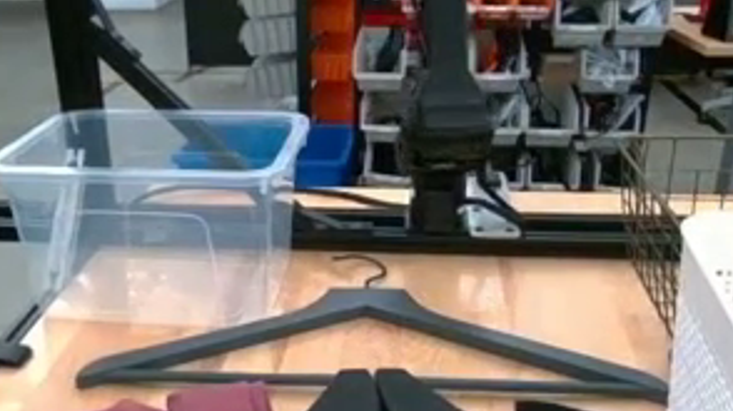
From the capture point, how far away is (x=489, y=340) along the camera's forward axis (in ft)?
2.193

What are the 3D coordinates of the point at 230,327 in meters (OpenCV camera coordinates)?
(-0.119, 0.107, 0.687)

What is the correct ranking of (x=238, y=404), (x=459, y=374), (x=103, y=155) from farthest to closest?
1. (x=103, y=155)
2. (x=459, y=374)
3. (x=238, y=404)

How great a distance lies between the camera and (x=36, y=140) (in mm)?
739

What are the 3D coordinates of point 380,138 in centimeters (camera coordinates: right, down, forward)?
(3.6, -21.3, 264.5)

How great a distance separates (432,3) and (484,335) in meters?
0.321

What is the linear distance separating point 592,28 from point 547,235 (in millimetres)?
1691

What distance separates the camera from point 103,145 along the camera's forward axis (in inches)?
32.24

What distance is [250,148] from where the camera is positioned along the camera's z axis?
80.7 cm

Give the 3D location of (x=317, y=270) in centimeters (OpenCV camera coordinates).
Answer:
(-5.1, 6.6, 81.2)

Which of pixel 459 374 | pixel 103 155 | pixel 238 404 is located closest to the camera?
pixel 238 404

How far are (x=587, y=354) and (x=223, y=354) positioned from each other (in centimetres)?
29.4

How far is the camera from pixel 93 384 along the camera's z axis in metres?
0.614

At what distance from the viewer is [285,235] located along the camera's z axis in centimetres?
73.9

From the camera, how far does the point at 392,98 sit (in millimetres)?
2607

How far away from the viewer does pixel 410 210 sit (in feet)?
2.802

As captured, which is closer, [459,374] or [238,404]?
[238,404]

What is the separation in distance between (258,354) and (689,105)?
400.7 cm

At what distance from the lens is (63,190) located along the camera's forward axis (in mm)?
650

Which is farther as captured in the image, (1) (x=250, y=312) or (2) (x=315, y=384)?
(1) (x=250, y=312)

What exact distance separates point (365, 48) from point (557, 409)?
2123 millimetres

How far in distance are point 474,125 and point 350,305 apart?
21.6 cm
